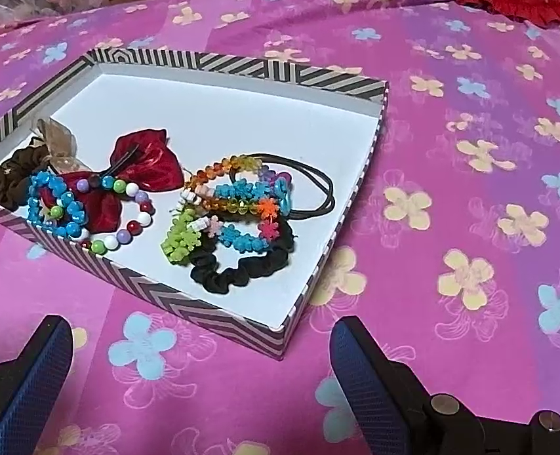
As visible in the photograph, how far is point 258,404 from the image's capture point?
185 millimetres

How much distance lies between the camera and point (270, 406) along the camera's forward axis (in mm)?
185

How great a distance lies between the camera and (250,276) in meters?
0.231

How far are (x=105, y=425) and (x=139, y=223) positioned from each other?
13.2 cm

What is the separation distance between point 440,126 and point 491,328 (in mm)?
185

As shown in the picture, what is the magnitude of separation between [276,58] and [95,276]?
30.2 cm

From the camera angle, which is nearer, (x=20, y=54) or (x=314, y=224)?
(x=314, y=224)

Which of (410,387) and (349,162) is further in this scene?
(349,162)

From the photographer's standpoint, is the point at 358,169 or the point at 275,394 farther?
the point at 358,169

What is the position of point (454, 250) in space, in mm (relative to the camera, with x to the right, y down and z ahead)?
(112, 15, 242)

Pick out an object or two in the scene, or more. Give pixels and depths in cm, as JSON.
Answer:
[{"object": "striped tray", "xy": [212, 73], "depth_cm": 36.1}, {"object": "pink flowered bedspread", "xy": [487, 275], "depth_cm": 22.9}]

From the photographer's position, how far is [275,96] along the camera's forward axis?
35.2 centimetres

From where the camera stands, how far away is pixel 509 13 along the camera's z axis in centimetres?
50.7

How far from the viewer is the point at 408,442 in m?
0.072

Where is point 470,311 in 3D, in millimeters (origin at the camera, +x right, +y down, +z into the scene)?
(112, 48, 213)

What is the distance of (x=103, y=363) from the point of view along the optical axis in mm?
198

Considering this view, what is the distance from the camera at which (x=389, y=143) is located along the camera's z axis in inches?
12.20

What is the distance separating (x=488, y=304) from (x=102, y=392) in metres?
0.222
